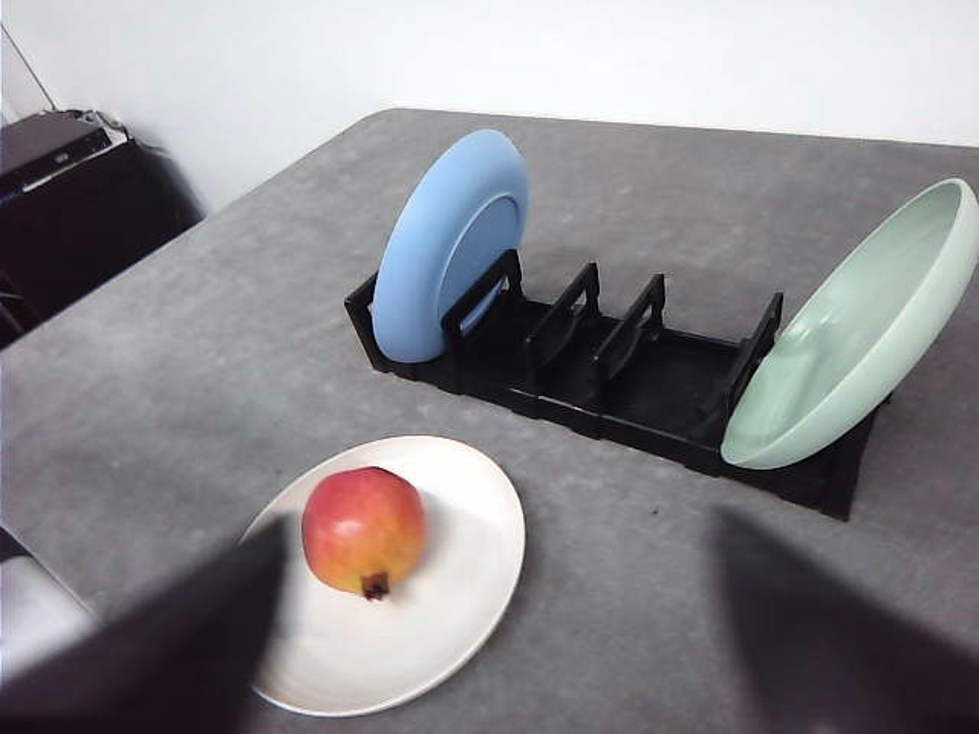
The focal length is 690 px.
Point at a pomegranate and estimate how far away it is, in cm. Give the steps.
Location: (363, 529)
Edge pixels: (364, 467), (364, 597)
Apparent size = 597 - 467 = 130 px
Actual size ≈ 7.8 cm
Depth = focal length · actual size / apparent size = 690 · 7.8 / 130 = 41.4 cm
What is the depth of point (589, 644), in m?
0.399
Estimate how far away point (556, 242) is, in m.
0.723
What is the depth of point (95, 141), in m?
1.616
